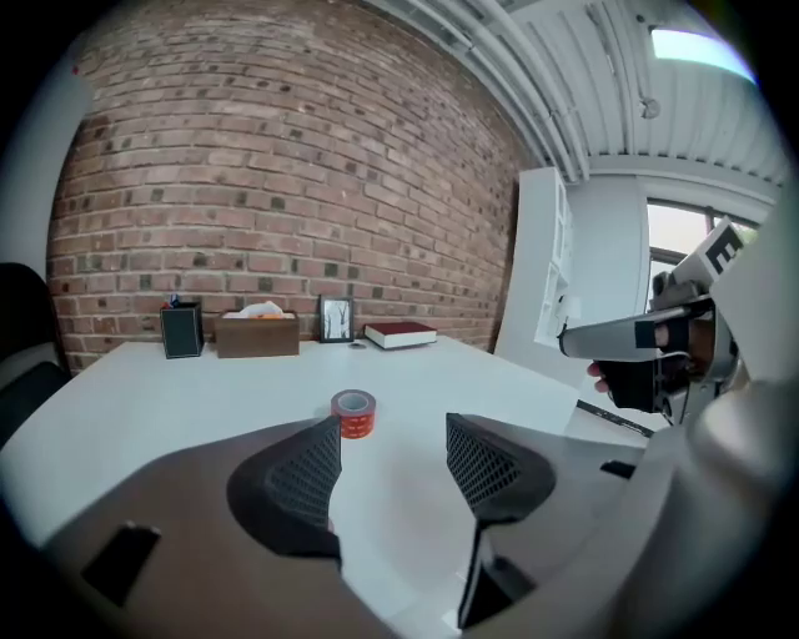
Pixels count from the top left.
Let me know the depth of the tape roll.
Answer: 229 mm
How wide should I open the fingers to get around the tape roll?
Answer: 54 mm
